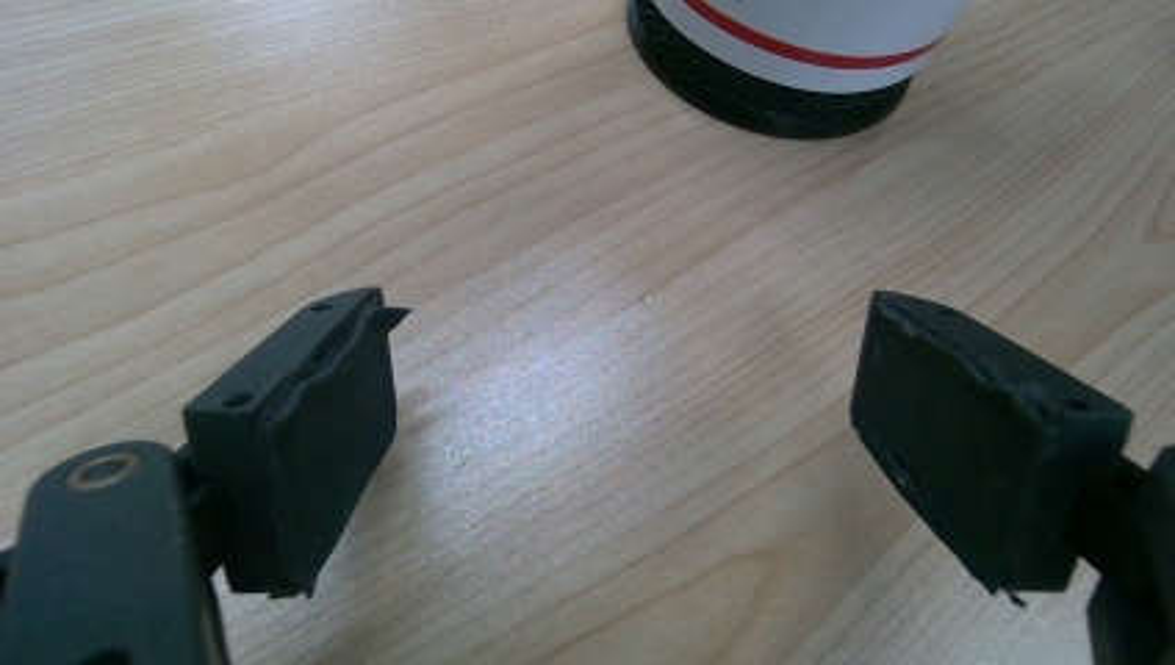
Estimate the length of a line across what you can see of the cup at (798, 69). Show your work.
Real span ≈ 6.6 cm
Endpoints: (649, 69), (918, 69)
Span in the image = 918 - 649 = 269 px
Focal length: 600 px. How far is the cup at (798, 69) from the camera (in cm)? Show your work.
Distance = focal length × real span / span in the image = 600 × 6.6 / 269 = 14.7 cm
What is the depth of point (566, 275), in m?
0.129
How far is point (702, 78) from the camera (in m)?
0.150
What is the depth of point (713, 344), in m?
0.125
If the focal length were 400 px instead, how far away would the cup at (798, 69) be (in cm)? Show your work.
Distance = focal length × real span / span in the image = 400 × 6.6 / 269 = 9.8 cm
